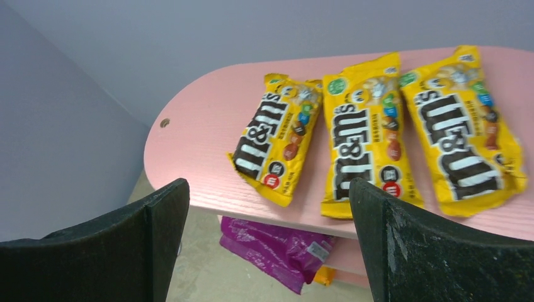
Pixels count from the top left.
Q: Am I, at my fingertips, closer than 200 millimeters to the packet at x=471, y=147?
A: Yep
Q: L/R offset to the magenta bag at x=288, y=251 from the tips?
A: Right: 20 millimeters
Q: What's the z-distance of the magenta bag from the camera?
A: 311 millimeters
